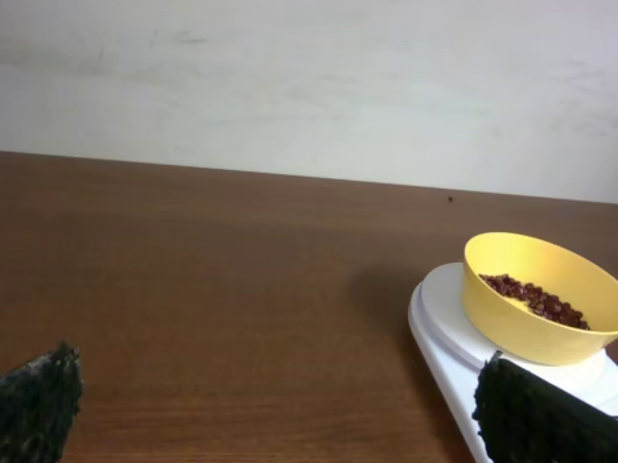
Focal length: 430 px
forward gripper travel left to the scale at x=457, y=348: 17 cm.
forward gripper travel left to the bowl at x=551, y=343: 15 cm.
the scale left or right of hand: Right.
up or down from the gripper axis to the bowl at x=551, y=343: Down.
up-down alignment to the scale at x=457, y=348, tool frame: Down by 15 cm.
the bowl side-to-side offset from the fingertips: Right by 17 cm.
